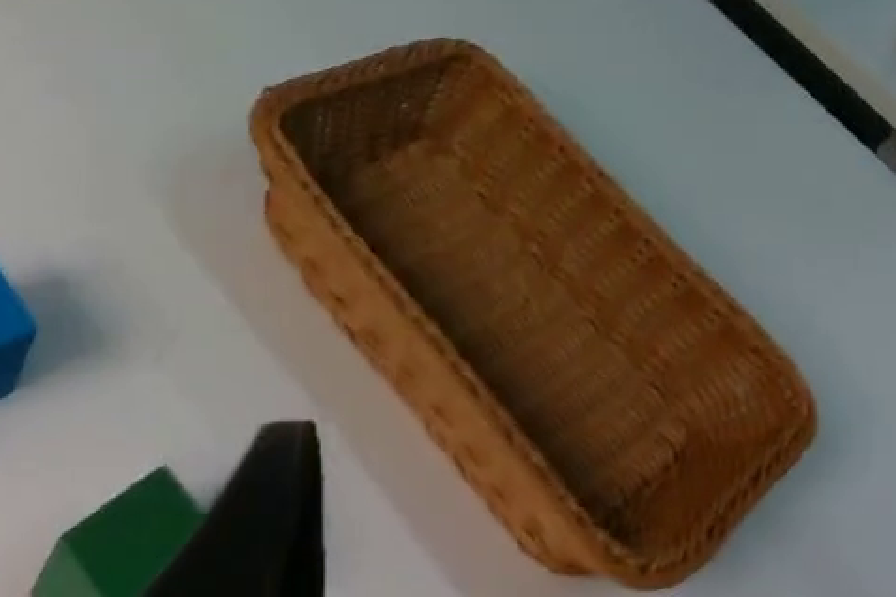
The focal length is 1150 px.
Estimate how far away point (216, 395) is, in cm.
53.3
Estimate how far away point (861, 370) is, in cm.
73.7
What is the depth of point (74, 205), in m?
0.577
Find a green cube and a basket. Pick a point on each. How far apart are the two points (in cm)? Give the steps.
Green cube: at (106, 562), depth: about 40.7 cm
Basket: at (615, 406), depth: about 62.3 cm
Offset across the image: about 22.4 cm
Depth offset = 62.3 - 40.7 = 21.6 cm
Distance = sqrt(offset across the image^2 + depth offset^2) = sqrt(22.4^2 + 21.6^2) = 31.1 cm
